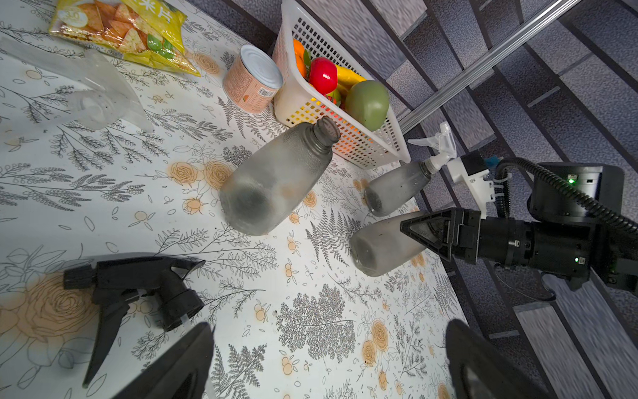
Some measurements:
Depth comparison of the spot at 524,275 and the spot at 548,172: the farther is the spot at 524,275.
The estimated depth of the spot at 570,343 from the camera is 530 mm.
Measured point to point, the spot at 570,343 and the spot at 269,269 are 715 mm apart.
